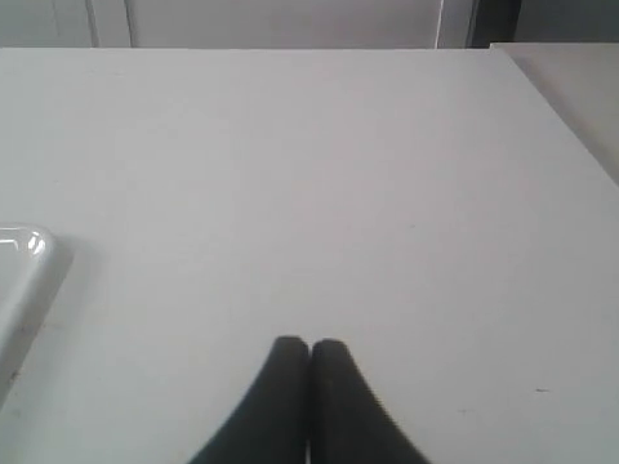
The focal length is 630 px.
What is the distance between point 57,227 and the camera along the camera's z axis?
441 millimetres

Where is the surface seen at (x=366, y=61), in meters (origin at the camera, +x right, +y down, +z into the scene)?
(0.063, -0.188, 0.694)

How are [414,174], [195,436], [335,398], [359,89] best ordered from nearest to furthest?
[335,398]
[195,436]
[414,174]
[359,89]

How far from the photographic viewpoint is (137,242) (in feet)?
1.403

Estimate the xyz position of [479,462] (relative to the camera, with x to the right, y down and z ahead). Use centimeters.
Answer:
(7.6, 10.3, 29.0)

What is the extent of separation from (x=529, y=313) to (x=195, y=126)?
1.092ft

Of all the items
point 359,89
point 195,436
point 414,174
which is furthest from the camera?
point 359,89

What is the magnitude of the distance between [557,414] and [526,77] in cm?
43.5

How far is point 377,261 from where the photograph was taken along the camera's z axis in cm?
40.8

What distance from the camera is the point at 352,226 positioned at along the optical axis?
0.440m

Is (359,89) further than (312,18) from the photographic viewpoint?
No

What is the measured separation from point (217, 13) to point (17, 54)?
0.284m

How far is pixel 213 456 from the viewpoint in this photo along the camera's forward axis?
7.6 centimetres

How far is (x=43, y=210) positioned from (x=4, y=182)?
0.186 feet

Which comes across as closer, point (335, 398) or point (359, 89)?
point (335, 398)

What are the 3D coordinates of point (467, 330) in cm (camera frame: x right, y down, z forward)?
(8.8, 5.5, 35.7)

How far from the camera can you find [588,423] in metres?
0.307

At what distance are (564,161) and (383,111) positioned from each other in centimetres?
16.7

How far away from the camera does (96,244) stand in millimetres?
426

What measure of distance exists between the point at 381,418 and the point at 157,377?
0.881 ft

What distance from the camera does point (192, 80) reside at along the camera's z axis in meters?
0.652

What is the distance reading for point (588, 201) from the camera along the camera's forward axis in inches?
18.21

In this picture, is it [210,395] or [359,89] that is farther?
[359,89]
